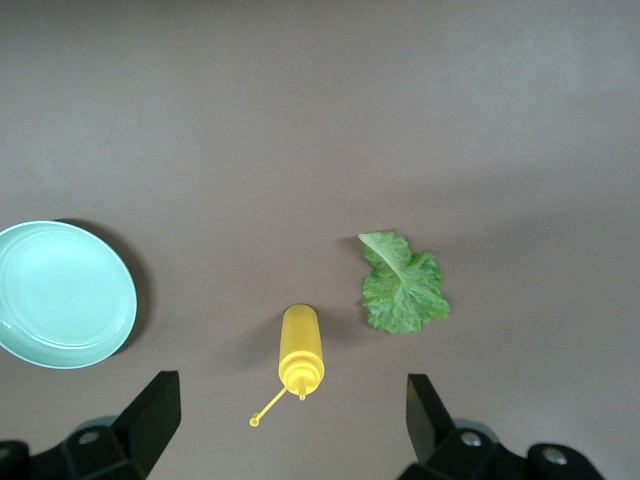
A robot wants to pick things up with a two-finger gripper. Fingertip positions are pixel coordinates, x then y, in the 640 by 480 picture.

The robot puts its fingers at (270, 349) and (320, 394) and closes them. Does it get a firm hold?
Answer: Yes

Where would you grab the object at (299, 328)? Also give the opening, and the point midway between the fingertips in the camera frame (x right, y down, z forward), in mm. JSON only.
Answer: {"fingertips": [[276, 342], [324, 392]], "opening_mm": 77, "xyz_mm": [-22, 132, 404]}

